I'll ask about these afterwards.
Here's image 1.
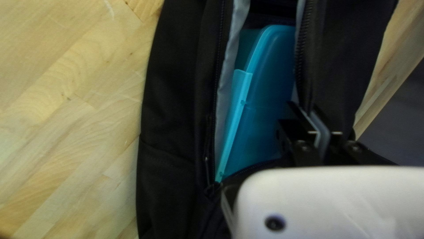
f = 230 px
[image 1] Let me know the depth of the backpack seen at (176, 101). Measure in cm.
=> 25.4
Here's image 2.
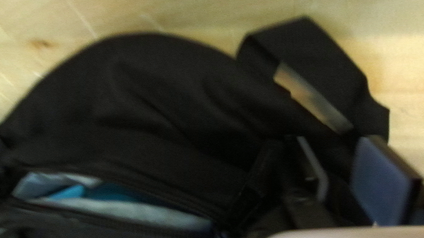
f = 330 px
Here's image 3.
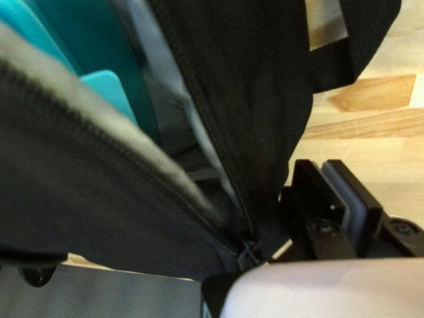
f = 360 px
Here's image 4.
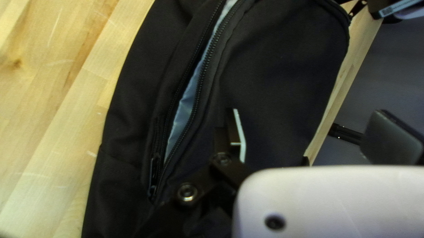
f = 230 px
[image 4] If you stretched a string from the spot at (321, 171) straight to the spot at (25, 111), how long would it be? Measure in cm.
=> 23.6
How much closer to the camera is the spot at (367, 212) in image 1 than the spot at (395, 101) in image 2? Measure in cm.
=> 14.3
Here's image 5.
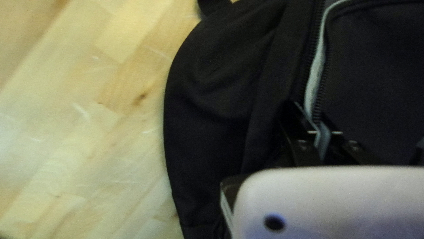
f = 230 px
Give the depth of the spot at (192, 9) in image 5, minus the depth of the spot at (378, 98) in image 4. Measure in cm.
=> -61.6
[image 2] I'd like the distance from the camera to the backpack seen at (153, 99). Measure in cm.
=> 20.1
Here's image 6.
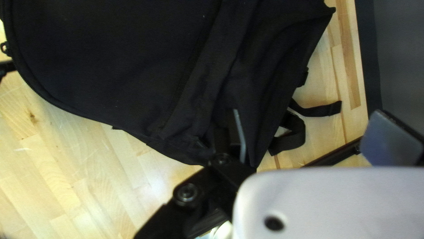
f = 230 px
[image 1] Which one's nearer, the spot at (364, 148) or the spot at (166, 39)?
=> spot at (364, 148)
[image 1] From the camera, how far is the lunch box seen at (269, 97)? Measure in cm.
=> 22.1
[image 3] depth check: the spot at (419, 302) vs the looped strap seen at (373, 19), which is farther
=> looped strap seen at (373, 19)
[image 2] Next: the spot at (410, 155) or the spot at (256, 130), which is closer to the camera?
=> spot at (256, 130)
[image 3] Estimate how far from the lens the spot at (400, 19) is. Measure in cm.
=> 20.1
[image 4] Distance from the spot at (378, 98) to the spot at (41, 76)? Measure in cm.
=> 97.2
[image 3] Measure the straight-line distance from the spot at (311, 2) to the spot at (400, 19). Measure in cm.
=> 4.7
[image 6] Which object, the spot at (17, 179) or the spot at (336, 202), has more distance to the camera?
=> spot at (17, 179)
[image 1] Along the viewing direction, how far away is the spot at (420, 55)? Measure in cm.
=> 67.3
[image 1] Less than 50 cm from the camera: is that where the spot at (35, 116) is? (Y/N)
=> Y
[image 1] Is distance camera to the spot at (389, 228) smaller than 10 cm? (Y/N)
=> Y
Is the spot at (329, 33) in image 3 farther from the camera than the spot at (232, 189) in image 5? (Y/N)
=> Y
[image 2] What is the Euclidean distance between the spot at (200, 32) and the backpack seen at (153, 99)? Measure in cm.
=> 5.0
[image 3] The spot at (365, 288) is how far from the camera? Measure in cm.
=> 7.8
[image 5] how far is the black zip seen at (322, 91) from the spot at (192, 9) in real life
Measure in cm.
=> 13.2
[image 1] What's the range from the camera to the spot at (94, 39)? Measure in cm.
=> 21.3
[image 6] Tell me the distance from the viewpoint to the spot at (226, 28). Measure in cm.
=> 33.2
